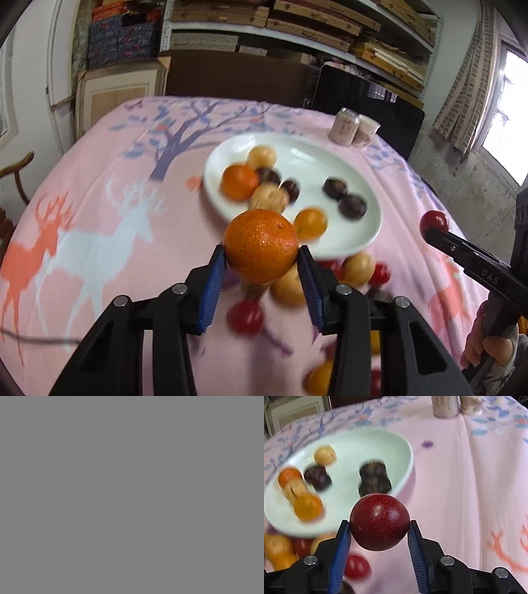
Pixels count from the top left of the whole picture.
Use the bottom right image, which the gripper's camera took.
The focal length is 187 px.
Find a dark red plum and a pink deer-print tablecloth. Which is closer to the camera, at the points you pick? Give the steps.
Dark red plum: pixel (379, 525), depth: about 10.7 cm
Pink deer-print tablecloth: pixel (515, 484), depth: about 20.0 cm
Depths: 10.7 < 20.0
Closer: dark red plum
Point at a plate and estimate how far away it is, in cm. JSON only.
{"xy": [394, 444], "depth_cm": 31.6}
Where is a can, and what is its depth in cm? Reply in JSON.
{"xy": [444, 396], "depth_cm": 37.6}
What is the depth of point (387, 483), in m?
0.236
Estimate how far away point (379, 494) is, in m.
0.121
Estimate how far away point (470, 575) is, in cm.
6.2
